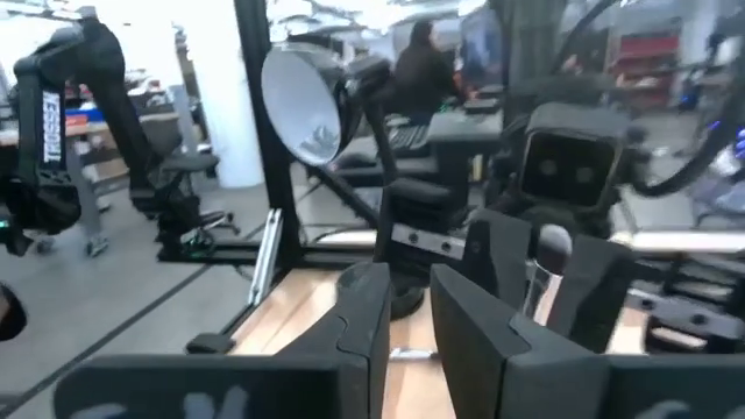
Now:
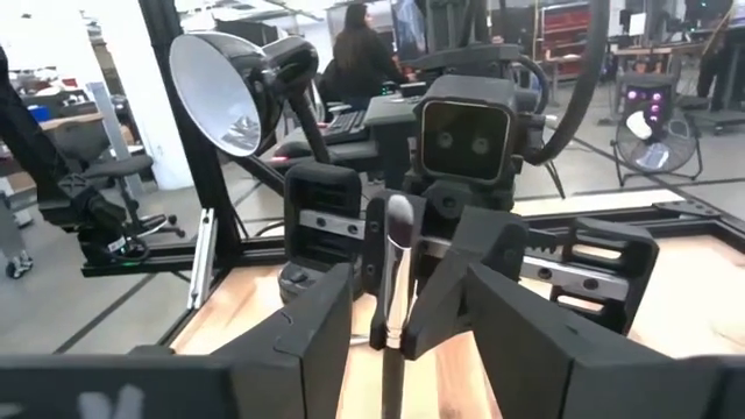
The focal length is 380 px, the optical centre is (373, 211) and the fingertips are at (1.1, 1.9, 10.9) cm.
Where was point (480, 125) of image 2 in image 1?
[586, 155]
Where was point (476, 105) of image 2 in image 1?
[585, 137]
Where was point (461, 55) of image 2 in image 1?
[557, 84]
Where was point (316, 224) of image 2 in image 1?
[408, 239]
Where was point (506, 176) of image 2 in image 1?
[603, 205]
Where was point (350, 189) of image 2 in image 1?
[446, 208]
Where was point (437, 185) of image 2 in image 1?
[538, 210]
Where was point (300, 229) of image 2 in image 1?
[391, 243]
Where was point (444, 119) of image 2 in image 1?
[549, 148]
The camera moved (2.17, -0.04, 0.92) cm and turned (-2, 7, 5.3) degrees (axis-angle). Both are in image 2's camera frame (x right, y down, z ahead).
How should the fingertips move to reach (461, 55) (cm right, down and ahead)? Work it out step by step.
In image 1: (557, 84)
Lens distortion: small
Without the rotation = (557, 84) rotated by (2, -7, -5.3) degrees = (492, 62)
Disparity in x = 492 - 461 = 31 px
Pixels from centre = 492 - 373 = 119 px
Depth = (focal length × move right - pixels from centre × move ahead) / disparity = (380 × 2.17 - 119 × 0.92) / 31 = (824.6 - 109.48) / 31 = 715.12 / 31 = 23.1 cm
Right of the camera = (x - centre x) × depth / focal length = (461 - 373) × 23.1 / 380 = 5.3 cm
Down from the camera = (y - centre y) × depth / focal length = (55 - 211) × 23.1 / 380 = -9.5 cm
Offset = (right, down, depth) - fingertips = (5.3, -9.5, 23.1) - (1.1, 1.9, 10.9) = (4.2, -11.4, 12.2) cm
Would the fingertips close on that exact spot? no
